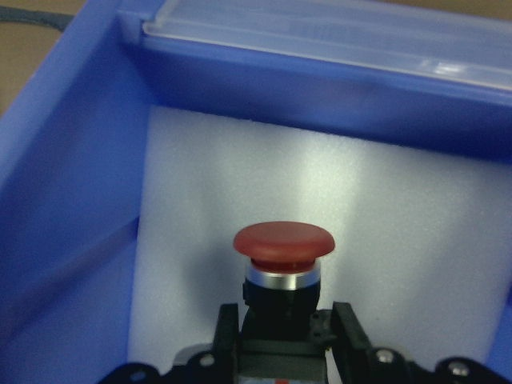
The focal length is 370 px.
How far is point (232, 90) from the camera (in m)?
0.142
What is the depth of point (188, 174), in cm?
16.8
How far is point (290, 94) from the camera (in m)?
0.138
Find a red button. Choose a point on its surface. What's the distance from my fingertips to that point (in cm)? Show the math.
Where the fingertips would meet: at (285, 327), depth ≈ 16.0 cm
Red button: at (278, 246), depth ≈ 13.7 cm
Ahead = object depth - fingertip depth = 13.7 - 16.0 = -2.3 cm
Right of the fingertips ≈ -0.4 cm
Down from the fingertips ≈ -3.8 cm
Total distance = √(ahead² + right² + down²) = √((-2.3)² + (-0.4)² + (-3.8)²) = 4.5 cm
